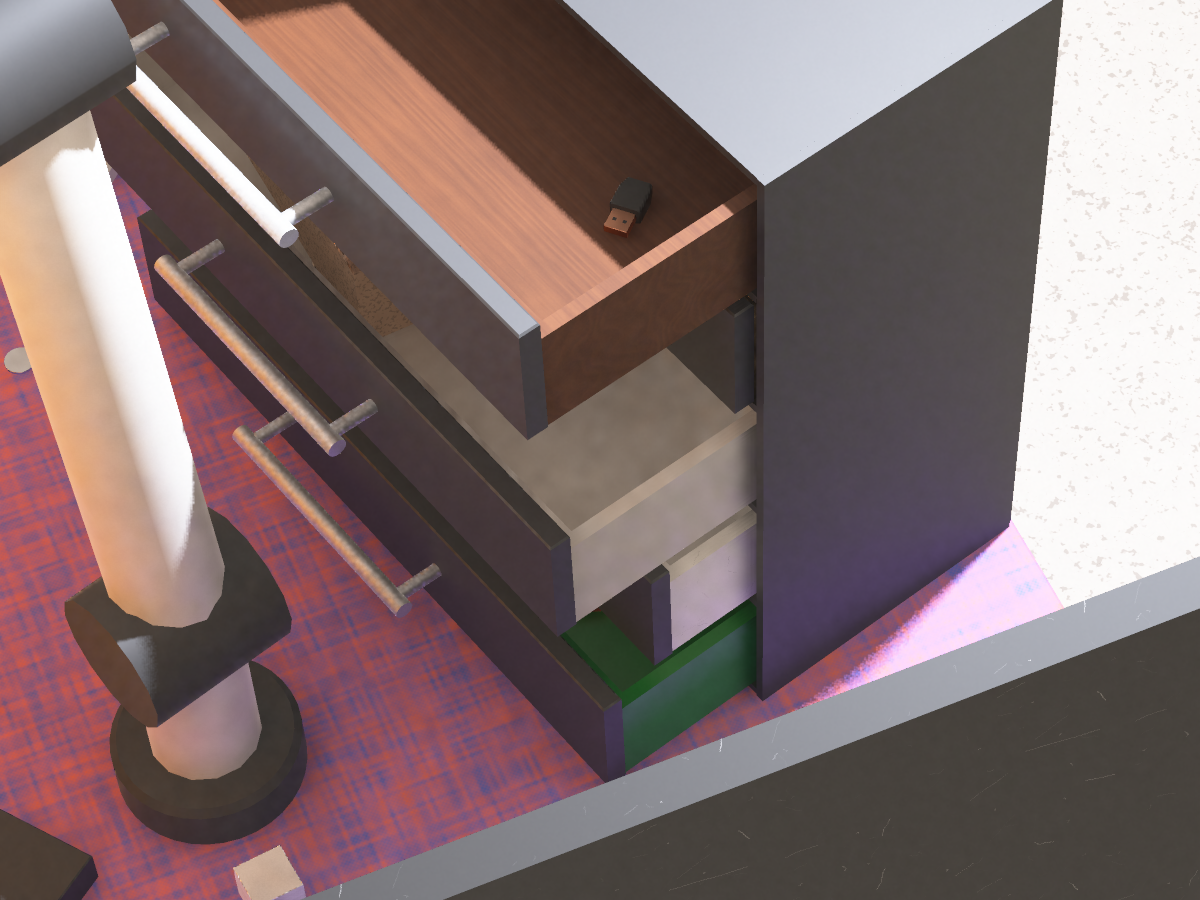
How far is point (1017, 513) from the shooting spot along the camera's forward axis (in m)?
3.086

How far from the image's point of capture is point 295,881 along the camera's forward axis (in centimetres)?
190.5

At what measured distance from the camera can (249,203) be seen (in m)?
1.695

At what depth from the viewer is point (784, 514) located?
186.2cm

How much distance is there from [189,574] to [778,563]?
1.023 ft

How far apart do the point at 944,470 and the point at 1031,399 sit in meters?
1.221

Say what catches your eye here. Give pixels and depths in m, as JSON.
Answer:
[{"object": "coin", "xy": [17, 361], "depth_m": 2.145}]

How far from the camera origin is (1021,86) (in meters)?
1.729

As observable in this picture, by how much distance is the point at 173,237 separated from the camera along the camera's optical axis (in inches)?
82.25

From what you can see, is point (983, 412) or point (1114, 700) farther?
point (983, 412)

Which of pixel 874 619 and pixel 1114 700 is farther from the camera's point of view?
pixel 874 619

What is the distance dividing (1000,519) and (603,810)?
0.810m

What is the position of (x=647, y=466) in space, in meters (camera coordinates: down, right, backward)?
(0.008, 0.024, -1.864)

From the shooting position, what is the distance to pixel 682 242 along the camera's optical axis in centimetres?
164.6

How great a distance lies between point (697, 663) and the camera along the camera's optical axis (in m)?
1.933

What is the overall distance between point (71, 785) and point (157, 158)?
34.6cm

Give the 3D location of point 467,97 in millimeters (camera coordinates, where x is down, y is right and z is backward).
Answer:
(-173, -65, -1784)
